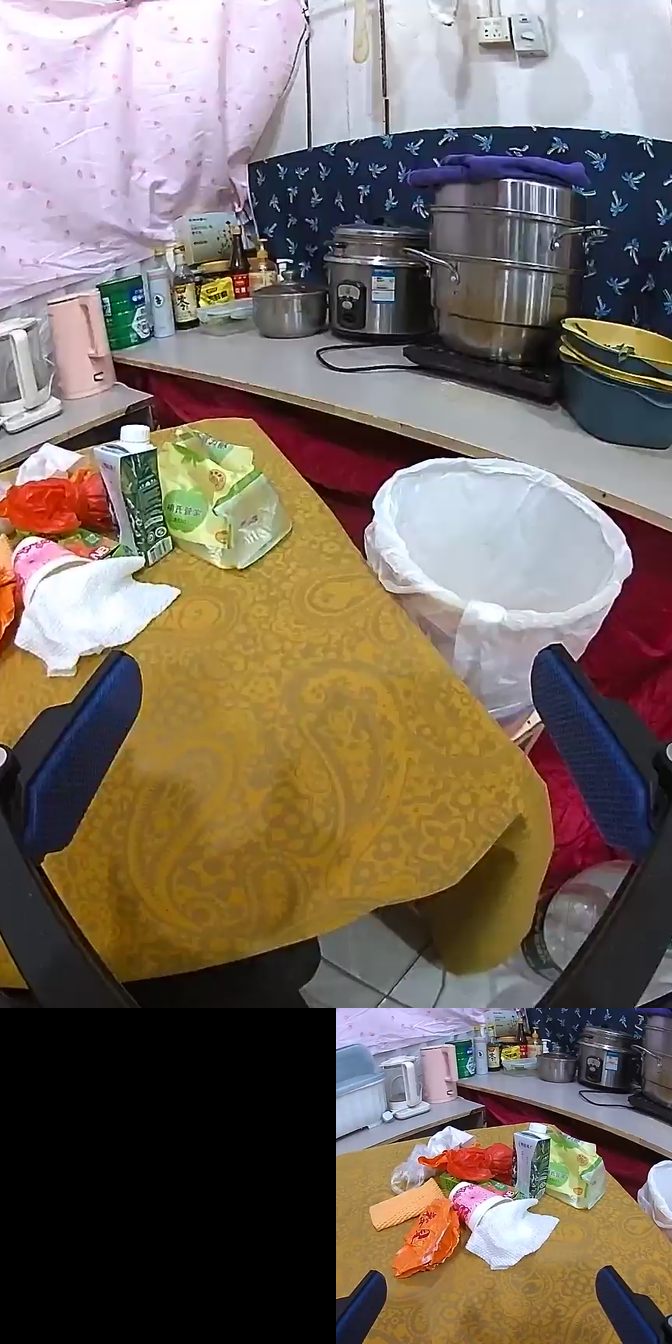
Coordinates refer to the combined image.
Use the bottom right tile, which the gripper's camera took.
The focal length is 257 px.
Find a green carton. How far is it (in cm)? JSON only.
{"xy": [532, 1164], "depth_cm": 39.2}
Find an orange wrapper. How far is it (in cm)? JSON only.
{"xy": [426, 1241], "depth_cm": 32.2}
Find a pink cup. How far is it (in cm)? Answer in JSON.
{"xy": [472, 1203], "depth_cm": 36.4}
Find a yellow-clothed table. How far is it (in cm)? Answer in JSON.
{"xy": [488, 1341], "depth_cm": 25.2}
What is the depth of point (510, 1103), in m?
0.934
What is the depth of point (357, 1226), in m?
0.398
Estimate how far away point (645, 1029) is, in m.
0.571
